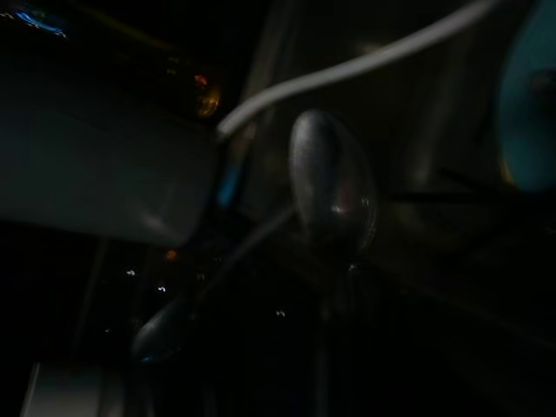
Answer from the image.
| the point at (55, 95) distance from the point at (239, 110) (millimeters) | 129 |
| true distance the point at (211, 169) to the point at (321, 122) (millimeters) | 178 |
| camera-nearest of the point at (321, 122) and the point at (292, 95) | point at (321, 122) |
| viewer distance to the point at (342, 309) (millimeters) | 79 |
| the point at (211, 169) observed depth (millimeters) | 283 |
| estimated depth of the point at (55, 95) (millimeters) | 226 |
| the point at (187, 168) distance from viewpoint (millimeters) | 270 |
